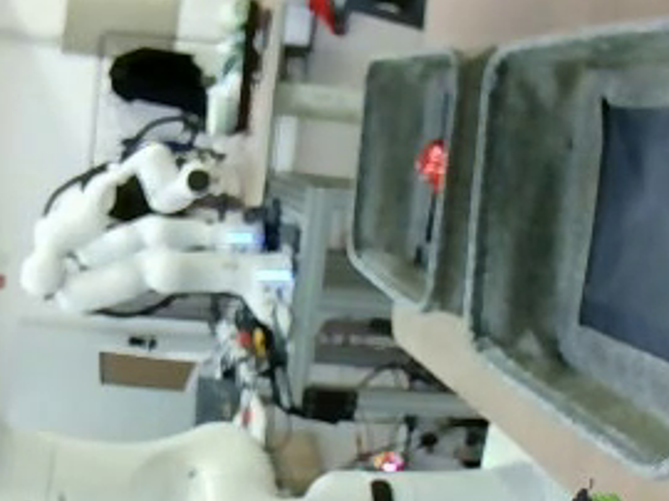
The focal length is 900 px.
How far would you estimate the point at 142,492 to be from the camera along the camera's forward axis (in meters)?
0.887

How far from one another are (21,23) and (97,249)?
3.468 metres

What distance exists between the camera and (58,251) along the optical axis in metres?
2.442

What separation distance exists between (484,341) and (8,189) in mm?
5298

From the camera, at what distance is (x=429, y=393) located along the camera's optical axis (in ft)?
8.605

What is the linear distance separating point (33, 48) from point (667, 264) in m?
5.407

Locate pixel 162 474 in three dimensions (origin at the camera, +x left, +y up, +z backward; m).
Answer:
(0.176, -0.230, -0.903)

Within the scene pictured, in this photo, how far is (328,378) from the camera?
99.61 inches

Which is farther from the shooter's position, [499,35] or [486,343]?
[499,35]

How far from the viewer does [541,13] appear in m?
0.755

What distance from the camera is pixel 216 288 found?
2474 mm

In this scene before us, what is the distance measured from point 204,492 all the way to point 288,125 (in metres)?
1.835

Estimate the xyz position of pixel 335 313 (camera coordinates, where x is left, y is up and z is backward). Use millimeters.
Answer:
(-4, -165, -2380)

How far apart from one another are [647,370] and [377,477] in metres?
0.455

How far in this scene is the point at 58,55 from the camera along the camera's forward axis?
5.406 m

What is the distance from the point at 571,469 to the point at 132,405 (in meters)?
3.968

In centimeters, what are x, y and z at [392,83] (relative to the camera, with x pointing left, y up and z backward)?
(-6.3, 18.0, -96.5)

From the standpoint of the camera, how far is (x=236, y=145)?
2.583m

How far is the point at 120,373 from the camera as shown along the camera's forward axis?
436.2 centimetres
